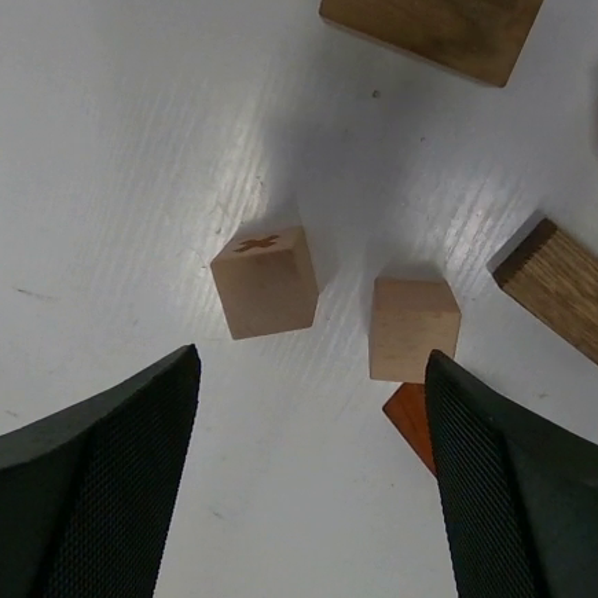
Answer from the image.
To be in line with the reddish block seen at 408,422, the fingertips should slide 39 millimetres to the right.
The approach depth from the fingertips to the plain cube seen at 414,326 is about 31 millimetres.
Ignoring sideways offset, the marked cube seen at 264,281 is ahead of the fingertips along the gripper's pointing direction by 40 millimetres.
Distance from the claw tips to the striped cuboid seen at 579,294 is estimated at 110 millimetres.
